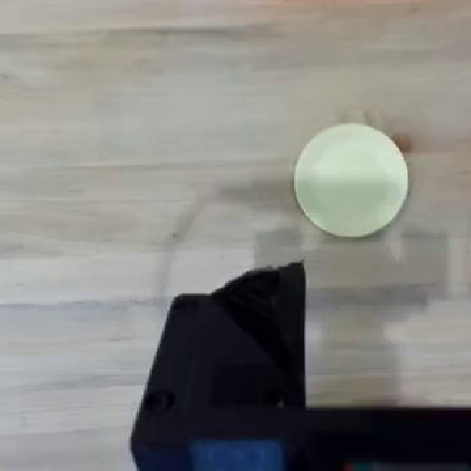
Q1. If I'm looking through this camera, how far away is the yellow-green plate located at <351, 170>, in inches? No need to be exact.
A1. 19 inches.

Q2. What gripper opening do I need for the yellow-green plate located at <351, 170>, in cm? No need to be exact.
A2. I'd put it at 11 centimeters.

